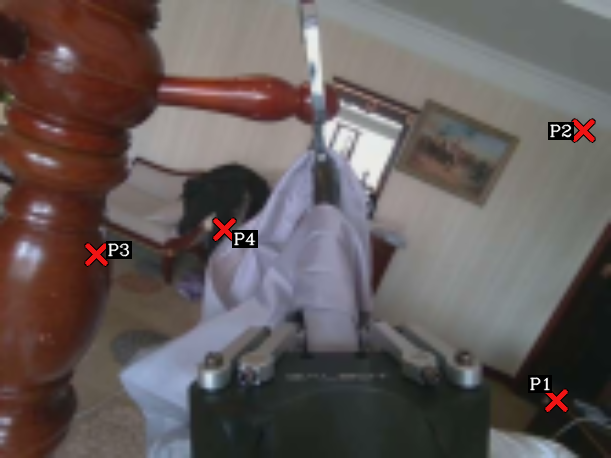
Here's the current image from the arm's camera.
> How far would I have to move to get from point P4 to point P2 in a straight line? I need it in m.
2.90 metres
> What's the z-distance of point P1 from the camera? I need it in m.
2.07 metres
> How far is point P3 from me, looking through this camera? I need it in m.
0.25 metres
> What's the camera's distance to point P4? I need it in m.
2.59 metres
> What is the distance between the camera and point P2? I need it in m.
2.96 metres
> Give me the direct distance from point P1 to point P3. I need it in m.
2.55 metres
